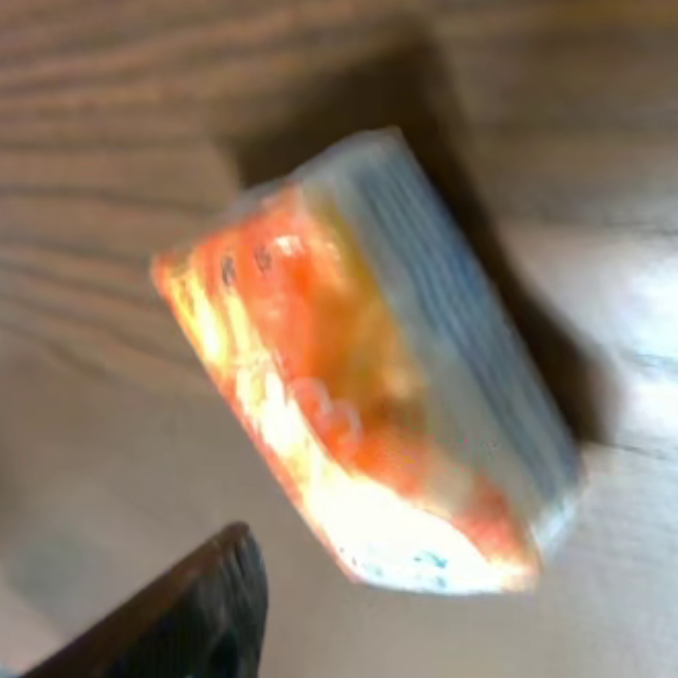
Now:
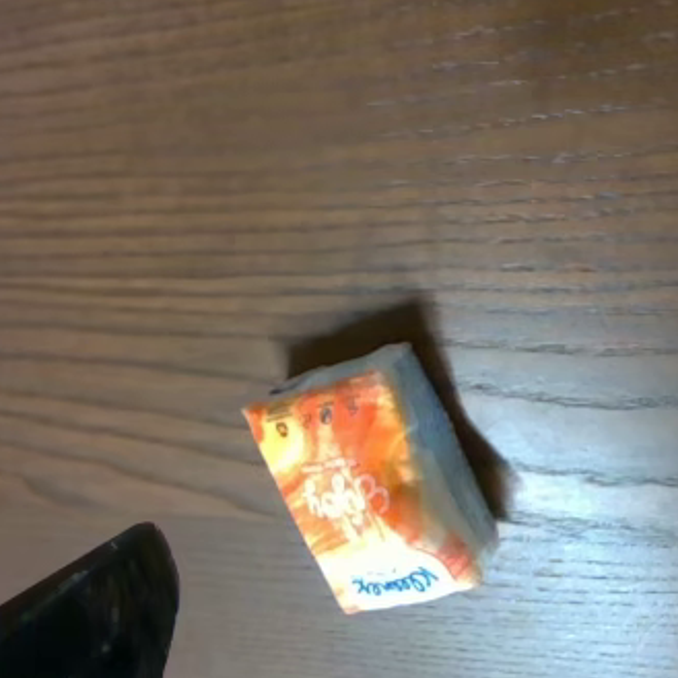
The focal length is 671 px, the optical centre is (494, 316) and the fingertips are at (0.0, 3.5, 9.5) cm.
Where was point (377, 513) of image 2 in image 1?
[335, 445]
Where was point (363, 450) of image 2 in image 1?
[296, 334]
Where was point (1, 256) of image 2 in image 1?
out of view
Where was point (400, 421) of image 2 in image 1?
[366, 282]
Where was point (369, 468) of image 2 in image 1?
[313, 367]
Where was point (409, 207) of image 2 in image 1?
out of view
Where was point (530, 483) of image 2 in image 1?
[651, 386]
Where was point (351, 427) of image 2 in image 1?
[267, 293]
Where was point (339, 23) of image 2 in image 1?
out of view
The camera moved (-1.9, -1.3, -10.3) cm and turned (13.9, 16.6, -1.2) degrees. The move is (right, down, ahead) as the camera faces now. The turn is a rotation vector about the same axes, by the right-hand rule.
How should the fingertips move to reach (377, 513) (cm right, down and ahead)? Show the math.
In image 1: (335, 445)
Lens distortion: small
Without the rotation = (335, 445) rotated by (-13.9, -16.6, 1.2) degrees = (75, 651)
Parallax in x = 75 - 377 = -302 px
Pixels from centre = 75 - 494 = -419 px
Depth = (focal length × move right - pixels from centre × move ahead) / parallax = (671 × (-1.9) - (-419) × (-10.3)) / (-302) = (-1274.9 - 4315.7) / (-302) = -5590.6 / (-302) = 18.5 cm
Right of the camera = (x - centre x) × depth / focal length = (377 - 494) × 18.5 / 671 = -3.2 cm
Down from the camera = (y - centre y) × depth / focal length = (513 - 316) × 18.5 / 671 = 5.4 cm
From the fingertips = (right, down, depth) - fingertips = (-3.2, 5.4, 18.5) - (0.0, 3.5, 9.5) = (-3.2, 1.9, 9.0) cm
Is that point where the fingertips would close? no
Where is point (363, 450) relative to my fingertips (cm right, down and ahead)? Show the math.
In image 1: (296, 334)
Lens distortion: small
Without the rotation = (296, 334) rotated by (-13.9, -16.6, 1.2) degrees = (41, 511)
Parallax in x = 41 - 363 = -322 px
Pixels from centre = 41 - 494 = -453 px
Depth = (focal length × move right - pixels from centre × move ahead) / parallax = (671 × (-1.9) - (-453) × (-10.3)) / (-322) = (-1274.9 - 4665.9) / (-322) = -5940.8 / (-322) = 18.4 cm
Right of the camera = (x - centre x) × depth / focal length = (363 - 494) × 18.4 / 671 = -3.6 cm
Down from the camera = (y - centre y) × depth / focal length = (450 - 316) × 18.4 / 671 = 3.7 cm
From the fingertips = (right, down, depth) - fingertips = (-3.6, 3.7, 18.4) - (0.0, 3.5, 9.5) = (-3.6, 0.2, 8.9) cm
Is that point where the fingertips would close? no
